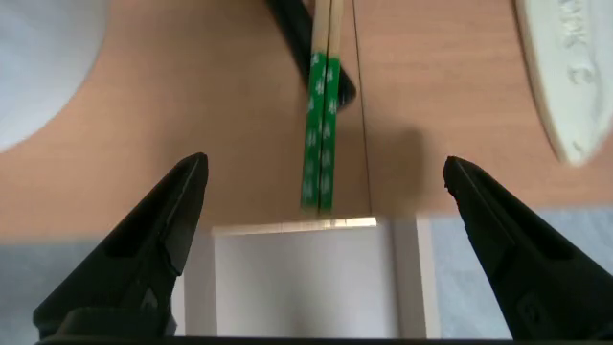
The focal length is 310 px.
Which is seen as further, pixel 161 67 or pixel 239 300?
pixel 239 300

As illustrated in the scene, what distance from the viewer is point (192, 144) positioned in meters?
0.166

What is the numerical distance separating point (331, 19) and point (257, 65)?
0.154 feet

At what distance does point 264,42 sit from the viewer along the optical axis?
0.572 ft

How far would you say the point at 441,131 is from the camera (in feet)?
0.538

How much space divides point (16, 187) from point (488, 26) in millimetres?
262

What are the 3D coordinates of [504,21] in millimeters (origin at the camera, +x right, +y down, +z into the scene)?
(105, -79, 165)

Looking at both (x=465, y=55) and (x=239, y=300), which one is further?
(x=239, y=300)

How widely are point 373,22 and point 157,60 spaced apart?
0.122m

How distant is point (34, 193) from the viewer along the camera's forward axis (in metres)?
0.163

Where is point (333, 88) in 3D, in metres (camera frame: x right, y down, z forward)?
(0.014, -0.042, 0.160)

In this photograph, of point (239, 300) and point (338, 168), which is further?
point (239, 300)

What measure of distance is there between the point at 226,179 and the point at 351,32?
0.106 meters

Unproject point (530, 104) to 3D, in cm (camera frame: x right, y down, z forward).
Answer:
(11.7, -3.5, 16.2)

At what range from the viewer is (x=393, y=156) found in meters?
0.163

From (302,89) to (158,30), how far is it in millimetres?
89

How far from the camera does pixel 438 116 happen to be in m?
0.165

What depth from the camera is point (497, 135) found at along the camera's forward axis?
0.528 feet

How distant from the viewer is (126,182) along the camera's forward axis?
0.537 feet

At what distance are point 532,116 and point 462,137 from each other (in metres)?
0.038

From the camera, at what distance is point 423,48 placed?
172mm
